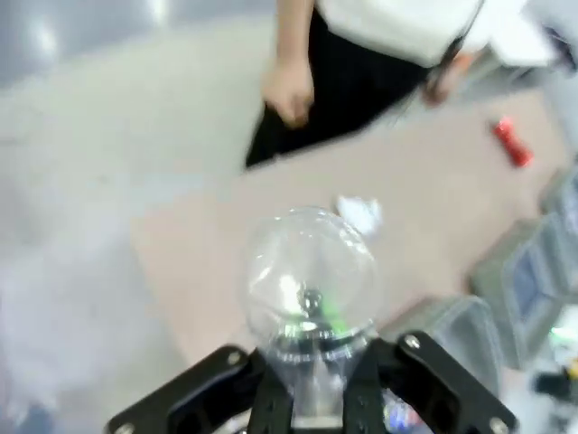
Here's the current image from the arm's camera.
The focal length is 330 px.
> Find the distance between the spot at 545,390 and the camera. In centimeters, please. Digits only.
70.0
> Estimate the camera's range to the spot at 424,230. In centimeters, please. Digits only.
49.5
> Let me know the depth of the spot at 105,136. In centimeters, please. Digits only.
115.3
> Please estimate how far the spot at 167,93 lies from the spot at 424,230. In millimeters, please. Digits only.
1230
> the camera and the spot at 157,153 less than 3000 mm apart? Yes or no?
Yes
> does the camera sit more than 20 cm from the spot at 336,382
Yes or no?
No
